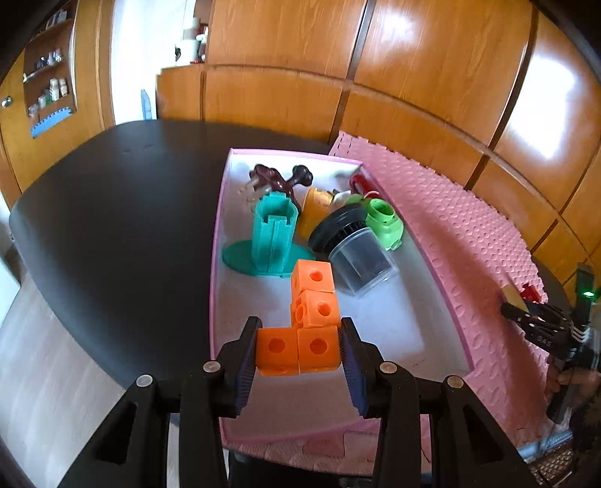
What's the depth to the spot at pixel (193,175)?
It's roughly 323 mm from the lens.
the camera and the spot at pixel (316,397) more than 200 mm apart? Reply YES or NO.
NO
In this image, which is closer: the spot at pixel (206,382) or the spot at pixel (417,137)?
The spot at pixel (206,382) is nearer the lens.
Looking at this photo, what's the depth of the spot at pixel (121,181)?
About 299 mm from the camera.
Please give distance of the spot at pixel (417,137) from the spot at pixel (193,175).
487 mm or so.
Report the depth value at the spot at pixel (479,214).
It's roughly 396 mm from the lens.
